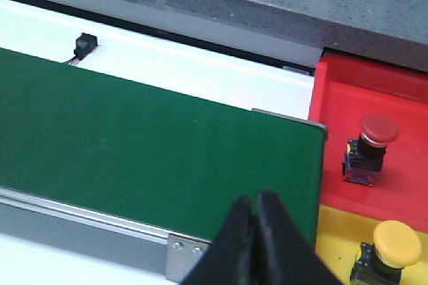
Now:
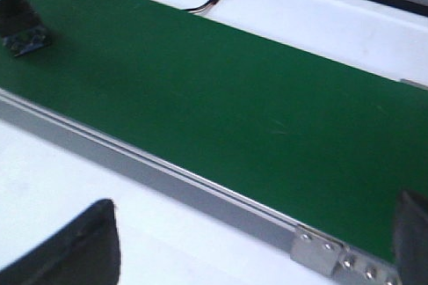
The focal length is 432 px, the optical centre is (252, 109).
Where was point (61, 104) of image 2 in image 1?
out of view
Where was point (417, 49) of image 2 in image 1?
[268, 91]
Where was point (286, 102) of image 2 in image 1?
[153, 132]
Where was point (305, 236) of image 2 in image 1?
[176, 243]
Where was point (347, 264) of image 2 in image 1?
hidden
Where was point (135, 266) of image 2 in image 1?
out of view
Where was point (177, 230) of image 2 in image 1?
[48, 269]
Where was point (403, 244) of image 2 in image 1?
on the gripper
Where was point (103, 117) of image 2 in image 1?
out of view
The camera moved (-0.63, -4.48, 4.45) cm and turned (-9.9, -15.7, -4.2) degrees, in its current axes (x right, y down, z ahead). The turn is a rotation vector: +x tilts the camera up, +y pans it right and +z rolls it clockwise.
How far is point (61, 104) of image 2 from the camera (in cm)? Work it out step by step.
Same point in image 1: out of view, so can't triangulate
Depth: about 34.5 cm
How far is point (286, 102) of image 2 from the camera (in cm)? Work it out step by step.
Same point in image 1: (153, 132)
Lens distortion: small
With the camera's turn undone = (153, 132) rotated by (9.9, 15.7, 4.2) degrees = (274, 54)
Parallax in y = 54 - 102 = -48 px
Pixels from centre = 54 - 109 = -55 px
Depth = (focal length * move down - pixels from centre * move ahead) / parallax = (432 * (-4.48) - (-55) * 4.45) / (-48) = (-1935.36 - (-244.75)) / (-48) = -1690.61 / (-48) = 35.2 cm
